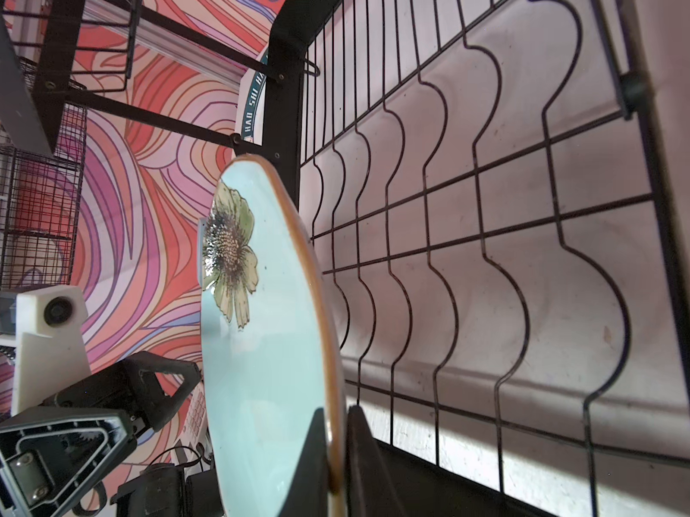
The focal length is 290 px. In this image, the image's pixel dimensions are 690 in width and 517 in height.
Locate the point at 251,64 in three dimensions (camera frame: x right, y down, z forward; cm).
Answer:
(-10.3, -19.9, 31.3)

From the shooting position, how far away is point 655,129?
0.113 metres

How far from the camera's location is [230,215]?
17.3 centimetres

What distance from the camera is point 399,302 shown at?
0.694ft

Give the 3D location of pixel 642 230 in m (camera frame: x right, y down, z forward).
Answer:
(0.116, -0.010, 0.118)

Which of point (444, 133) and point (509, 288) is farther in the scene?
point (444, 133)

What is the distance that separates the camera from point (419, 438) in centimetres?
19.1

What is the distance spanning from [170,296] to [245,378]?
0.611 metres

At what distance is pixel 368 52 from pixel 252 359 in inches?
10.02

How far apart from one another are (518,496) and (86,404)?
11.37 inches

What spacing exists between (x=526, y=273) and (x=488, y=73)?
0.356 ft

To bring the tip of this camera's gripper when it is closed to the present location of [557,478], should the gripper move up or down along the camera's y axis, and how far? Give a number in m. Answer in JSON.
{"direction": "down", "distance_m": 0.043}

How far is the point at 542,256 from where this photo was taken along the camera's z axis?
0.475ft

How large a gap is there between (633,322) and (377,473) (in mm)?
122

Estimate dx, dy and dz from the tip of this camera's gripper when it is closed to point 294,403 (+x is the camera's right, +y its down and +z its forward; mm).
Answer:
(-18, 11, 36)

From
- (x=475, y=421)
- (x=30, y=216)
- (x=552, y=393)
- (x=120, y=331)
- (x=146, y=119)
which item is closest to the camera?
(x=552, y=393)

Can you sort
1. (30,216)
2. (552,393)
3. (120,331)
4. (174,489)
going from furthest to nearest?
(120,331) > (30,216) > (174,489) > (552,393)

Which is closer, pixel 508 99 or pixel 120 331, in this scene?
pixel 508 99

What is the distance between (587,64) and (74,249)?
2.589 ft

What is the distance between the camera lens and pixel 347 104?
27.7 centimetres

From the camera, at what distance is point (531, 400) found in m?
0.148

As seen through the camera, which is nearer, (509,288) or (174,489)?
(509,288)

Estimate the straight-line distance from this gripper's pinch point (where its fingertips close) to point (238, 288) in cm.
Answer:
11.3

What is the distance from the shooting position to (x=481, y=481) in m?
0.159

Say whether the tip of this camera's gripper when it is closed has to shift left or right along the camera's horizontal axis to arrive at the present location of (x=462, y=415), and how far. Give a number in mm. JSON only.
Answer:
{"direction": "right", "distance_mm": 72}

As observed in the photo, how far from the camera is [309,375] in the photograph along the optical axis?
0.118 m

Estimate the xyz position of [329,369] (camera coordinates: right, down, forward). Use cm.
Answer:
(-0.4, 2.7, 7.6)
